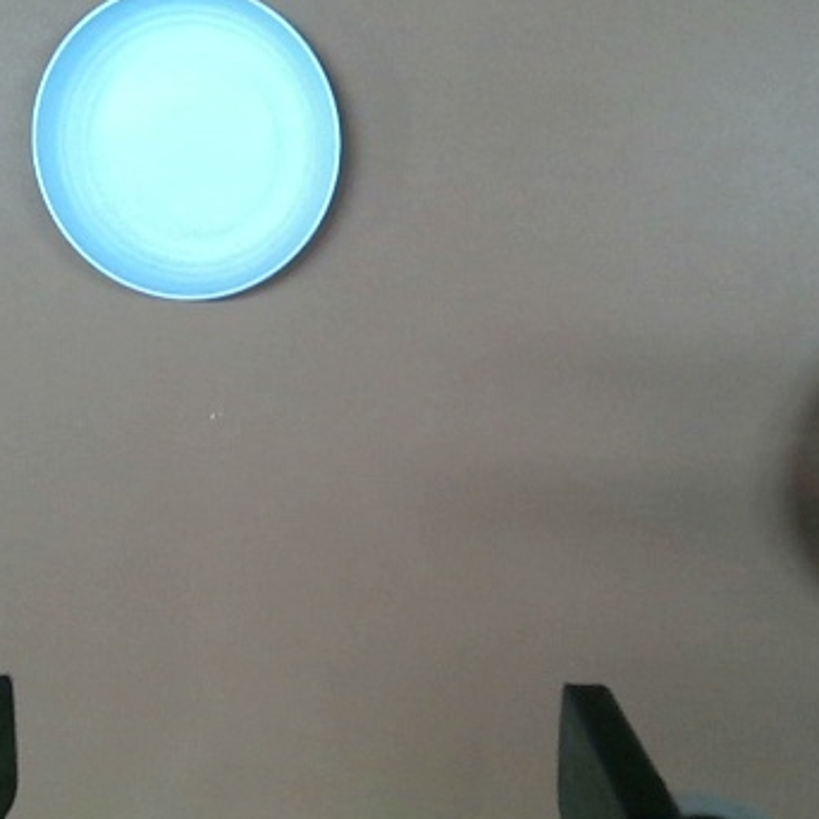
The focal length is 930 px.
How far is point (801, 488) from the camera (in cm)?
64.8
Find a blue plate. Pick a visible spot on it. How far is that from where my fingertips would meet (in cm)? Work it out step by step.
Where the fingertips would meet: at (288, 737), depth ≈ 16.4 cm
Blue plate: at (187, 115), depth ≈ 60.7 cm
Ahead = object depth − fingertip depth = 60.7 − 16.4 = 44.3 cm
Right of the fingertips ≈ -9.4 cm
Down from the fingertips ≈ -24.1 cm
Distance = √(ahead² + right² + down²) = √(44.3² + (-9.4)² + (-24.1)²) = 51.3 cm
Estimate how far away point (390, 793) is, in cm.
69.7
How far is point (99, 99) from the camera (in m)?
0.604
